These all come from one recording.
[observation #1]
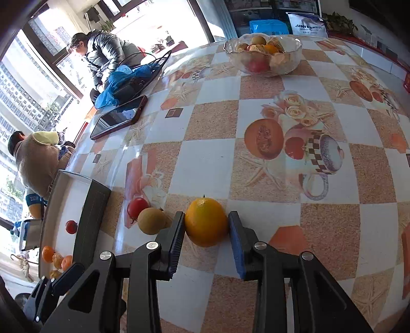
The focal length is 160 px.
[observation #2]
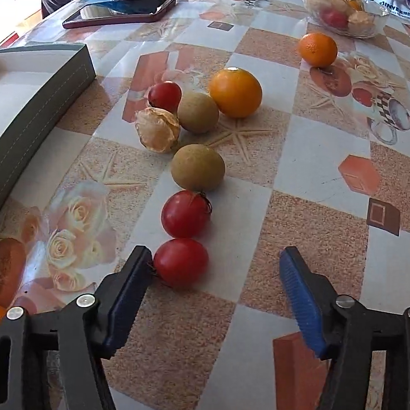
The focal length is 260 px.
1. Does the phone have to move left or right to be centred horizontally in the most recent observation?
Right
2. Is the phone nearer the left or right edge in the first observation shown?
Left
